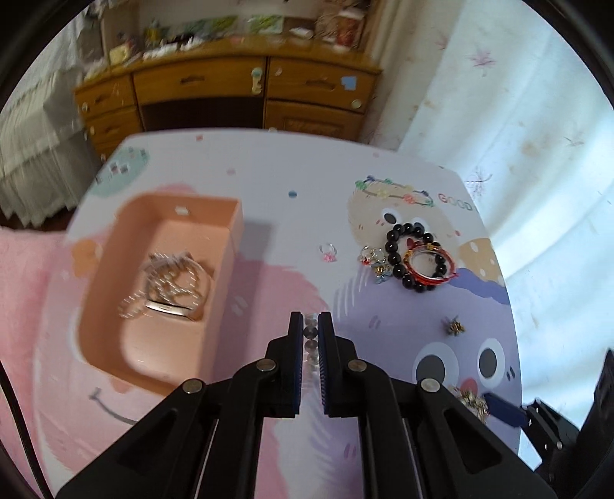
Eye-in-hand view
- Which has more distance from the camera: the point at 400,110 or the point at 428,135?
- the point at 400,110
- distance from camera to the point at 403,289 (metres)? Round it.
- 0.24m
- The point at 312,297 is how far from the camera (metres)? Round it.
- 0.22m
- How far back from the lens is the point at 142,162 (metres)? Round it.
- 0.28m
